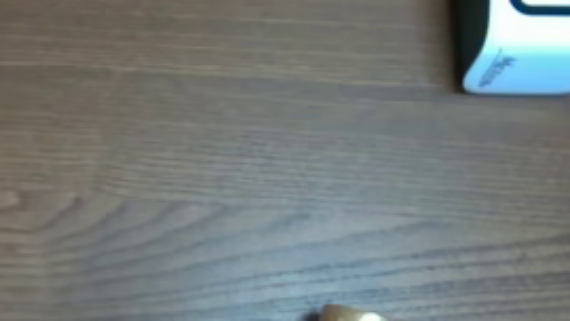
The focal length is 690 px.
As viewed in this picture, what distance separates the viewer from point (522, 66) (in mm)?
466

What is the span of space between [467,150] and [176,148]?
0.19 metres

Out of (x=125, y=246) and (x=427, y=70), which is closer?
(x=125, y=246)

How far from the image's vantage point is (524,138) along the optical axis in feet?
1.62

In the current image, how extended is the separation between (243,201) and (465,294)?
0.15 meters

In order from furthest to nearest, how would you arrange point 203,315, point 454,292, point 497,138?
1. point 497,138
2. point 454,292
3. point 203,315

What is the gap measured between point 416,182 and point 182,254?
161 millimetres

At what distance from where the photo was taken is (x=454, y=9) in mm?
516

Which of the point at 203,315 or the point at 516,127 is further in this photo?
the point at 516,127

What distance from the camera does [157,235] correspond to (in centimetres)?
42.6

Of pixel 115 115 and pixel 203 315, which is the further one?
pixel 115 115

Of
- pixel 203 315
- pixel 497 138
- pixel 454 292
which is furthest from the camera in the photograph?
pixel 497 138

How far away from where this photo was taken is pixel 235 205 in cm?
44.2

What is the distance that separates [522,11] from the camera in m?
0.45

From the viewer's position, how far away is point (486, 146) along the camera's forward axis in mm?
486

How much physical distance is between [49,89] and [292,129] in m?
0.16

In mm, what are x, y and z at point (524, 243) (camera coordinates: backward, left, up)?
(-467, -152, -55)

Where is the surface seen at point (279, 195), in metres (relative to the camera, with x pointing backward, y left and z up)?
(-0.450, 0.005, -0.023)

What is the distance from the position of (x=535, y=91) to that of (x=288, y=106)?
0.542 ft

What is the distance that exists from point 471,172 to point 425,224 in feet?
0.16

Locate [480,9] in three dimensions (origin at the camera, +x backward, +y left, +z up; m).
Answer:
(-0.467, -0.119, 0.092)

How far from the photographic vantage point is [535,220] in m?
0.47

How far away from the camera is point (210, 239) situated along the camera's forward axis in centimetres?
43.2
